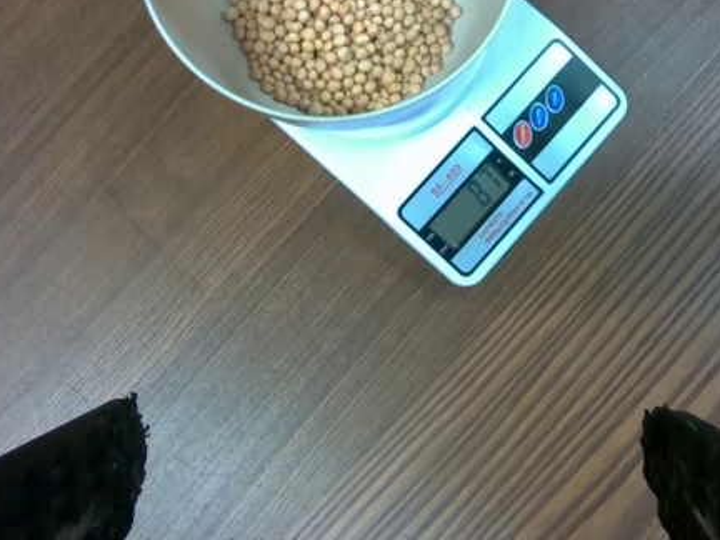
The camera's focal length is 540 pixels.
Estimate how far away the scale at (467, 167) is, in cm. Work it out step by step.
Actual size ≈ 15.1 cm
Edges: (372, 209), (546, 17)
Size in the image = √((546 - 372)² + (209 - 17)²) = 259 px
Distance from the camera = focal length · actual size / size in the image = 540 · 15.1 / 259 = 31.5 cm
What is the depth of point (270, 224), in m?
0.322
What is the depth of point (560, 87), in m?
0.313
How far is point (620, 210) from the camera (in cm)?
32.5
